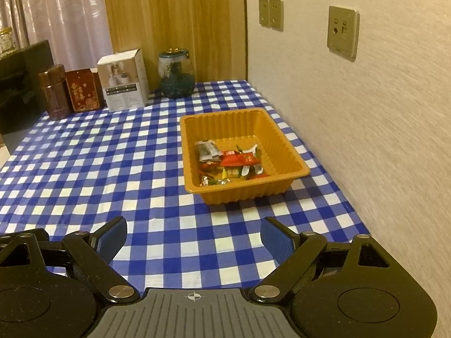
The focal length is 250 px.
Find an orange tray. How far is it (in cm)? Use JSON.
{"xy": [243, 127], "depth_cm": 61.9}
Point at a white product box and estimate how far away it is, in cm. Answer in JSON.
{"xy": [121, 72], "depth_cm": 75.7}
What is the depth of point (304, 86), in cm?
53.8
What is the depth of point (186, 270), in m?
0.345
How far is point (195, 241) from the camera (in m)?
0.387
